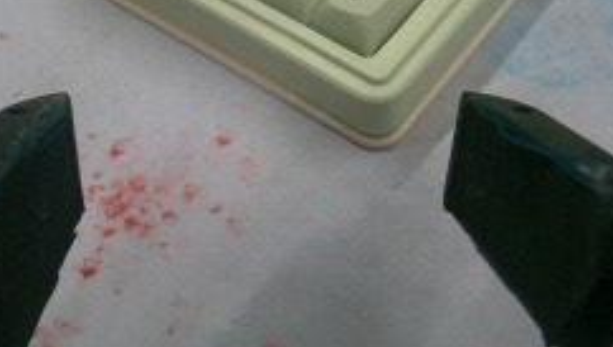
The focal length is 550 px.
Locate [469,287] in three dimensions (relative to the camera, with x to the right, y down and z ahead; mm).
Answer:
(35, 25, 126)

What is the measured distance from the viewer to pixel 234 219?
0.461 feet

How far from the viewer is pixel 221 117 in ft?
0.511

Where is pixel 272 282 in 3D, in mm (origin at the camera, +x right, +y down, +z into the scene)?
(-8, 26, 132)

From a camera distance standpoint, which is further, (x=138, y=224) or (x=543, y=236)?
(x=138, y=224)

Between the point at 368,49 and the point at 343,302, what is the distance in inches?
2.33

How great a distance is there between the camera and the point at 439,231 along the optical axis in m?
0.133

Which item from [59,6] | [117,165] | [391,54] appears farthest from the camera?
[59,6]

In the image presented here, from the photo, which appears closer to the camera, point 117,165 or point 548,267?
point 548,267

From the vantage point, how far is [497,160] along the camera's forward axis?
0.318 feet

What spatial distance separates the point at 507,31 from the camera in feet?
0.514

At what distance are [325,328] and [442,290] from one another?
0.027 meters

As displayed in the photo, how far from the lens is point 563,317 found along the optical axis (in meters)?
0.086

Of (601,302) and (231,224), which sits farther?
(231,224)

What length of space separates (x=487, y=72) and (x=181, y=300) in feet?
0.324

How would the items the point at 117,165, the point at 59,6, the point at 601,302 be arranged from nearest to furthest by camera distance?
the point at 601,302, the point at 117,165, the point at 59,6

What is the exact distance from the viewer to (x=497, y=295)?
0.409ft

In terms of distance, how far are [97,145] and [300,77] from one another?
2.54 inches

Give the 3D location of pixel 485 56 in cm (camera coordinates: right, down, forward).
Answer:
(4.7, -3.1, 15.4)

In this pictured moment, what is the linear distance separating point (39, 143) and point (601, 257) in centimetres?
8.5

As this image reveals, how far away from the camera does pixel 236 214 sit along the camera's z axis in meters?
0.141

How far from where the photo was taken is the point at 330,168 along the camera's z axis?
0.144 metres

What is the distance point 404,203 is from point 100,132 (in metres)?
0.090
